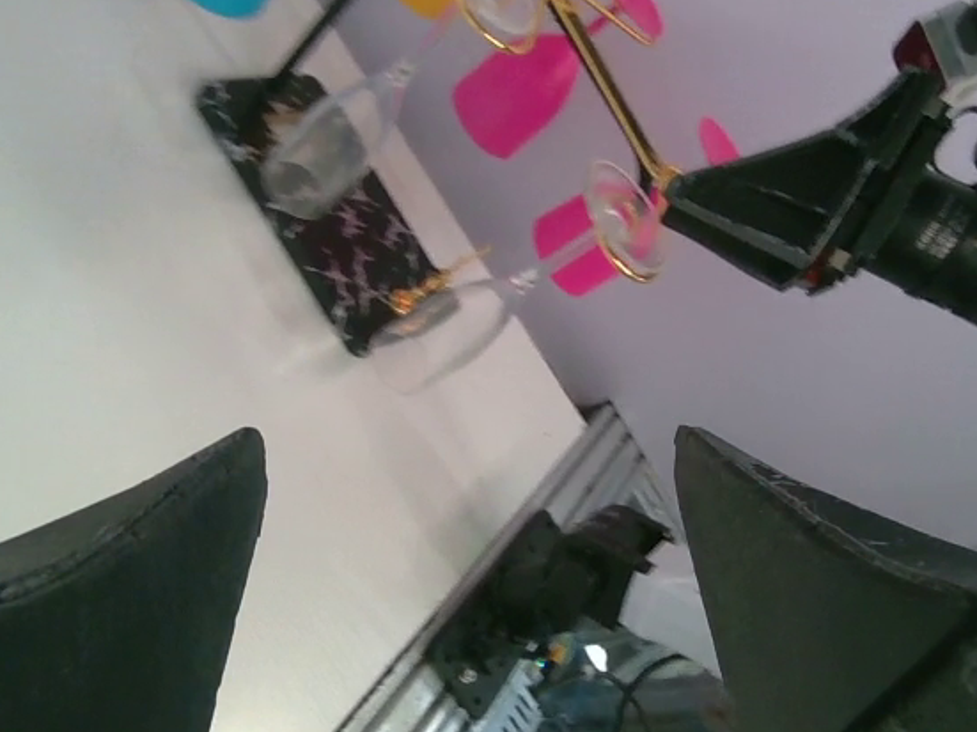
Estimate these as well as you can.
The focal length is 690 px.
Q: Check whether the camera can see a rack.
A: Yes
